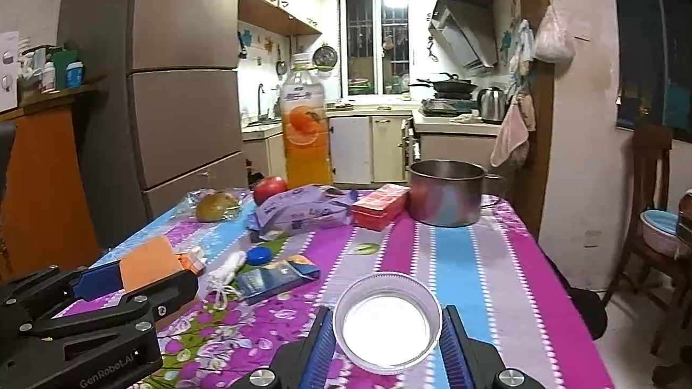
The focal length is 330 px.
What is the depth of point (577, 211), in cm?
134.4
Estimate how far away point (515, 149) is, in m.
1.31
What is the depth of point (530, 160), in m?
1.34
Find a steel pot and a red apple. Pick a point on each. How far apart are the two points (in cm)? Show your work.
Steel pot: at (445, 196), depth ≈ 52.1 cm
Red apple: at (270, 187), depth ≈ 58.6 cm
Gap in the image plane ≈ 31.3 cm
Depth gap = 58.6 − 52.1 = 6.5 cm
Total distance = √(gap in the image plane² + depth gap²) = √(31.3² + 6.5²) = 32.0 cm
